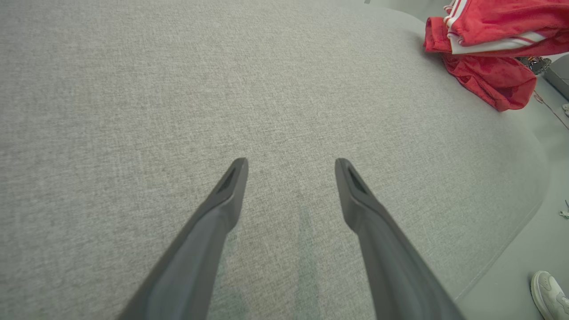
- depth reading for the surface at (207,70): 0.165 m.
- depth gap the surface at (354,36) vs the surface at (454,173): 0.063 m.
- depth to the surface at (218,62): 0.173 m.
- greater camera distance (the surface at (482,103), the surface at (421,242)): The surface at (482,103).
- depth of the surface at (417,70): 0.295 m.
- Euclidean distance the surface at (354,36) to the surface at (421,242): 0.254 m.
